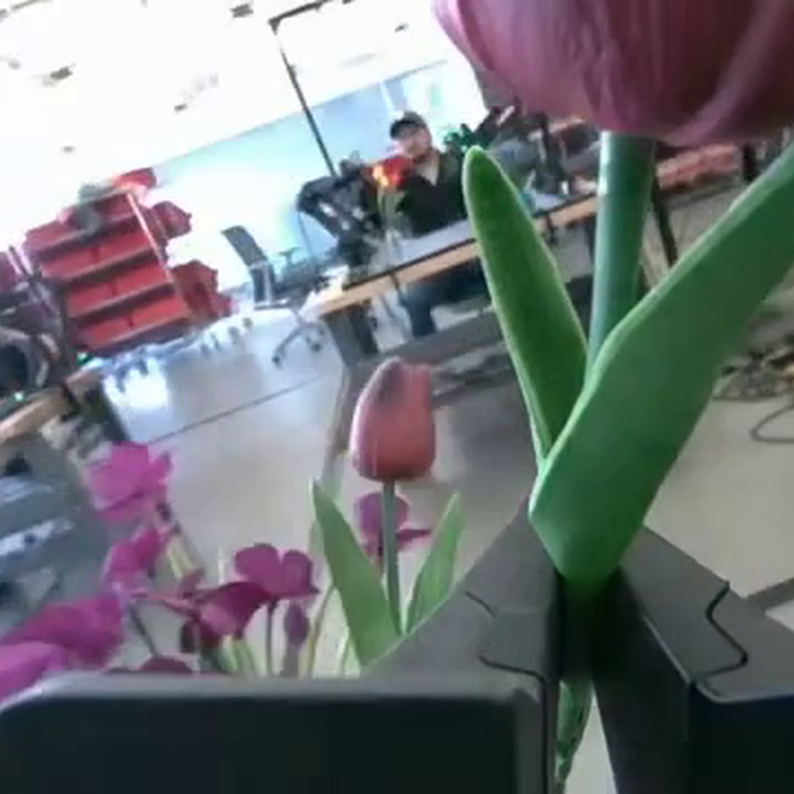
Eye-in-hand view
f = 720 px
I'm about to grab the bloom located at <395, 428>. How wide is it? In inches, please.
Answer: approx. 1.1 inches
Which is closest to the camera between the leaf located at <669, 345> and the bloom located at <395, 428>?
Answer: the leaf
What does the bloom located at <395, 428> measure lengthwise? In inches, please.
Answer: approx. 1.7 inches
